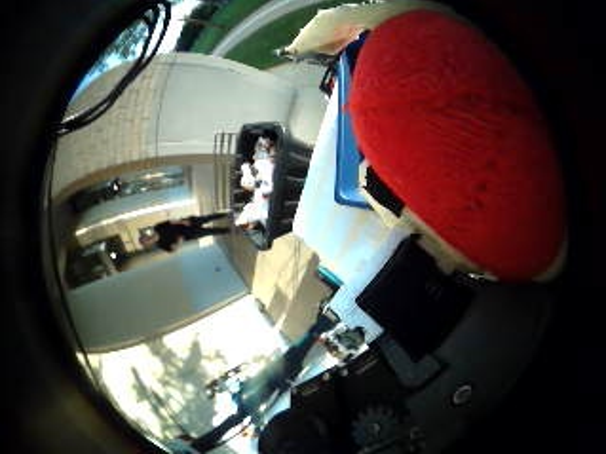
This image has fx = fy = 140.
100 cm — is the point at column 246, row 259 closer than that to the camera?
no
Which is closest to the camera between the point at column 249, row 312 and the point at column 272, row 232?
the point at column 272, row 232
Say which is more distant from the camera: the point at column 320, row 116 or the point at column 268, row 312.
the point at column 268, row 312
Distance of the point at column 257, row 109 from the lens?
approx. 102 cm
